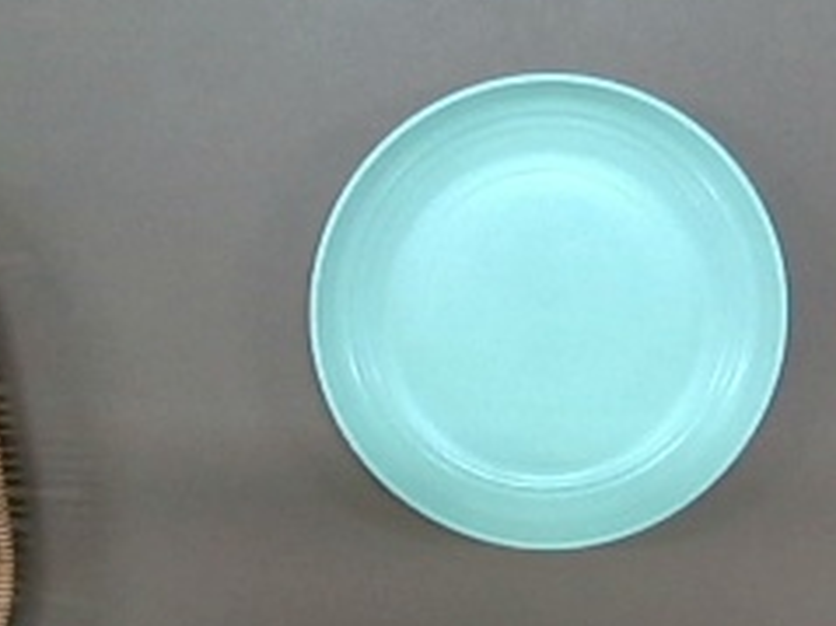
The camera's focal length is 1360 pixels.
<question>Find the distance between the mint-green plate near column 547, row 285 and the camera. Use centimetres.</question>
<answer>57.9 cm</answer>
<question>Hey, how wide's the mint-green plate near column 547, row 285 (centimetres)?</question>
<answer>19.7 cm</answer>
